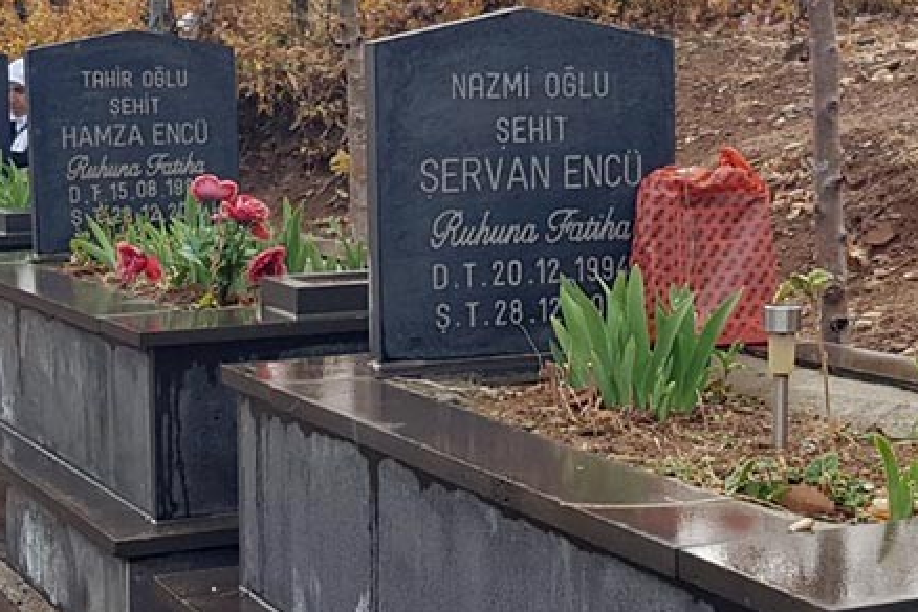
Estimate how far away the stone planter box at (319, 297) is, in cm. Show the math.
Edges: (257, 299), (369, 292)
True span ≈ 29.0 cm
Span in pixels = √((369 − 257)² + (299 − 292)²) = 112 px
Focal length ≈ 1940 px
Depth = focal length × true span ÷ span in pixels = 1940 × 29.0 ÷ 112 = 502.3 cm
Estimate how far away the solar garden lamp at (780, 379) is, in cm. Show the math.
Edges: (782, 303), (782, 451)
True span ≈ 25.9 cm
Span in pixels = 451 − 303 = 148 px
Depth = focal length × true span ÷ span in pixels = 1940 × 25.9 ÷ 148 = 339.5 cm
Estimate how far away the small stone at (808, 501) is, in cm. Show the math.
Edges: (782, 496), (836, 509)
True span ≈ 8.5 cm
Span in pixels = √((836 − 782)² + (509 − 496)²) = 56 px
Depth = focal length × true span ÷ span in pixels = 1940 × 8.5 ÷ 56 = 294.5 cm
